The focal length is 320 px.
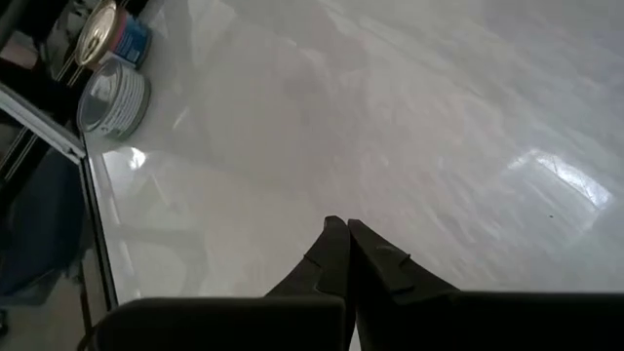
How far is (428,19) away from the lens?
0.617 feet

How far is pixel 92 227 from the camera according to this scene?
342mm

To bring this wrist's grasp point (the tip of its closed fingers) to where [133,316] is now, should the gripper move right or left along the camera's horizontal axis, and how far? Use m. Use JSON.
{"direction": "left", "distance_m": 0.031}

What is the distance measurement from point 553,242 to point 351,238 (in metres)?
0.100

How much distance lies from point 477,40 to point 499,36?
11mm

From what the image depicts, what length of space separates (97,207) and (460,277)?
0.373m

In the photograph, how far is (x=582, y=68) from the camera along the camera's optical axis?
14.0 cm

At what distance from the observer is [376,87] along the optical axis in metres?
0.195

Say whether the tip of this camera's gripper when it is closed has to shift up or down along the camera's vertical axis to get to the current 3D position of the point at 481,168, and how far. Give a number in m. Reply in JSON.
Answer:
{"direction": "up", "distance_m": 0.023}

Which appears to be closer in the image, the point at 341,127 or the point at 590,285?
the point at 590,285

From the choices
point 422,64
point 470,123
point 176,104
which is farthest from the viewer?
point 176,104

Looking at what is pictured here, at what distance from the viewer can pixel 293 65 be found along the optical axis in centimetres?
23.9

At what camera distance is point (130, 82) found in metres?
0.328

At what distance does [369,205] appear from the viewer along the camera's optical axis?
178mm

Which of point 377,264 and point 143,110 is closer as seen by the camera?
point 377,264

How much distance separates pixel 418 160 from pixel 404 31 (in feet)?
0.283

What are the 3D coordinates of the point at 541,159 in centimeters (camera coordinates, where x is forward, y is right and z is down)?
(14.0, 10.2, -0.8)

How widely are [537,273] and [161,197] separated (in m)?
0.284

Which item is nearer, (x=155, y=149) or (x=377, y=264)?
(x=377, y=264)

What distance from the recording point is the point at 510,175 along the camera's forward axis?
144 millimetres

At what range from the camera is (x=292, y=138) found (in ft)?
0.725

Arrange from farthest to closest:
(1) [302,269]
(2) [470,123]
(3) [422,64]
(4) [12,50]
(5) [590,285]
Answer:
(4) [12,50]
(3) [422,64]
(2) [470,123]
(5) [590,285]
(1) [302,269]

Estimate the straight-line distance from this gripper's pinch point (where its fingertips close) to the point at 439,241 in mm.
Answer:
68

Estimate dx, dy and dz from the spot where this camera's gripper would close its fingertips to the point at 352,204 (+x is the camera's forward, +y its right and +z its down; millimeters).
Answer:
(74, 11, -2)

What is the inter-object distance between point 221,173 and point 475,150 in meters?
0.183

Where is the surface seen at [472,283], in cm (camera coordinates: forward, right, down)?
(14.1, 7.2, 4.9)

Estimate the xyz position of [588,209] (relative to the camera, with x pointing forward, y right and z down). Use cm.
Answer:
(12.7, 11.2, 1.3)
